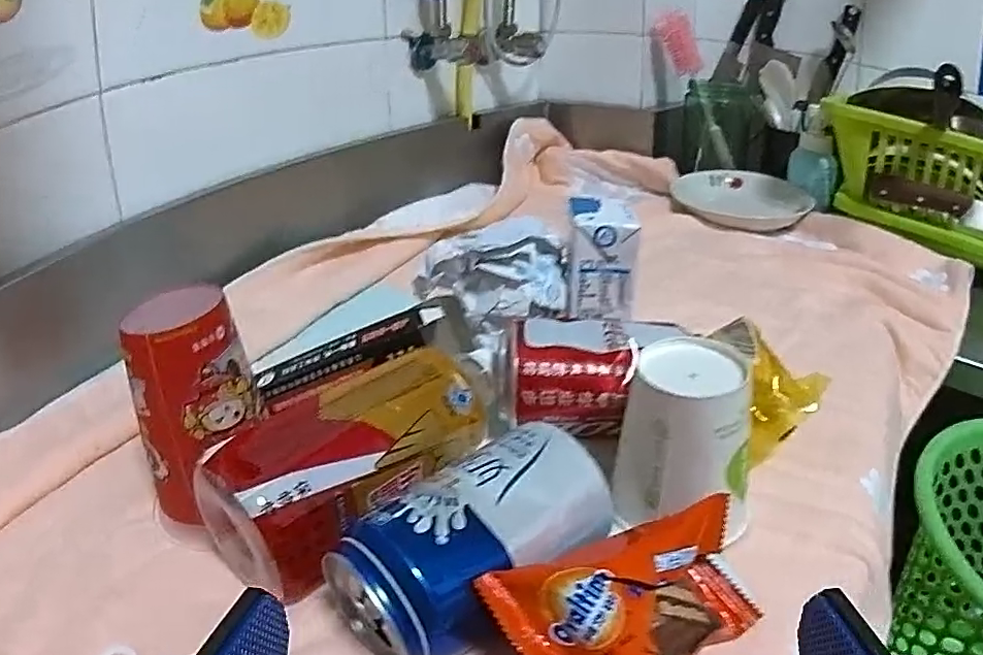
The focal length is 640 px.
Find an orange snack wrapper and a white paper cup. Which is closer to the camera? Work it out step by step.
Orange snack wrapper: at (619, 636), depth: about 20.6 cm
White paper cup: at (686, 435), depth: about 26.3 cm
Compare the depths: 20.6 < 26.3
Closer to the camera: orange snack wrapper
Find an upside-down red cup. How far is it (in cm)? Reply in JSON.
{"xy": [176, 399], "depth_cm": 25.2}
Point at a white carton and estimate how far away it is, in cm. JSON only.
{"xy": [601, 260], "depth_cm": 37.9}
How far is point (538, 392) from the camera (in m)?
0.33
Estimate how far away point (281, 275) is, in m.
0.51
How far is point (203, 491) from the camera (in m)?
0.25
